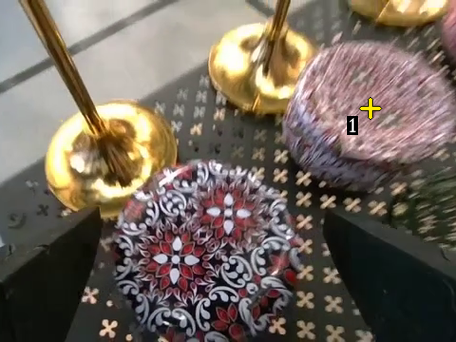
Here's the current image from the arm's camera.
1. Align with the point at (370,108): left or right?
Right.
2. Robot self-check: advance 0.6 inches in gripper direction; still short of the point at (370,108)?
Yes.
